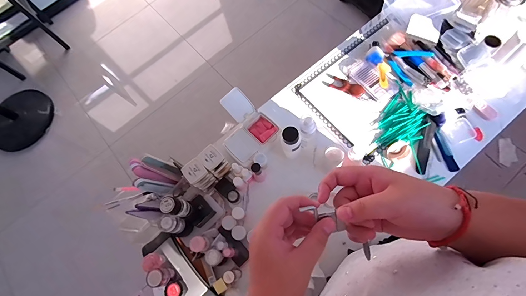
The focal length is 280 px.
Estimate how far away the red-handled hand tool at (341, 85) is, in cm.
75.3
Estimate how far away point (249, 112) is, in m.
0.70
